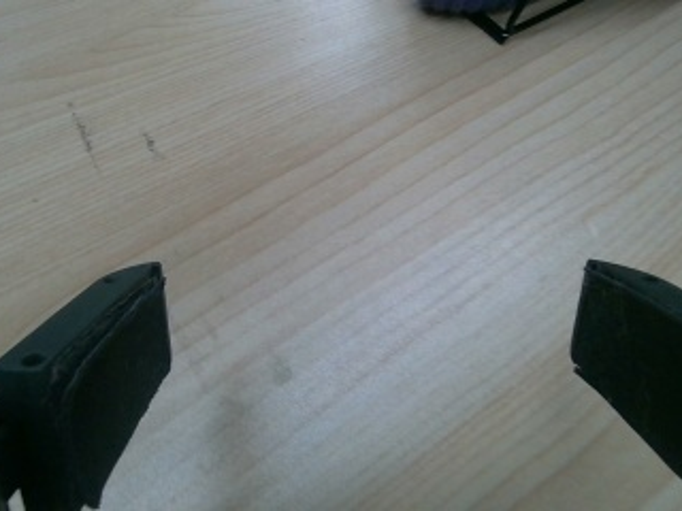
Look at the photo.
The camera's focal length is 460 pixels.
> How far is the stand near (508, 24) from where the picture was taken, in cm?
About 20.1 centimetres.
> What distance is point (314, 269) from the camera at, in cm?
About 15.2 centimetres.
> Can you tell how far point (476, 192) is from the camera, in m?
About 0.166 metres.
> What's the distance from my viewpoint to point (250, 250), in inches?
About 6.1 inches.
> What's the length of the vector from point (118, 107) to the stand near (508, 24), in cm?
About 16.7 centimetres.
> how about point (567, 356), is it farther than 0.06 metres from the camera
Yes.
